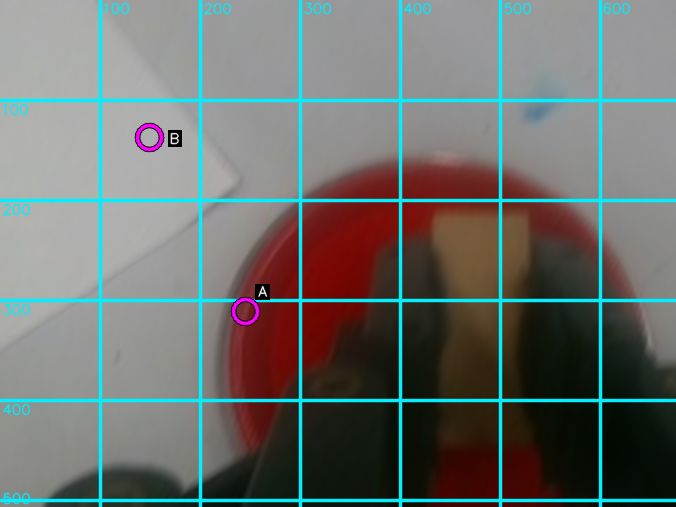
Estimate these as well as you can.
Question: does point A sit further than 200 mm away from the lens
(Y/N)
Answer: N

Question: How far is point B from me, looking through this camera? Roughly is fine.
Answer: about 143 mm

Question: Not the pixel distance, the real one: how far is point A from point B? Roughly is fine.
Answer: about 52 mm

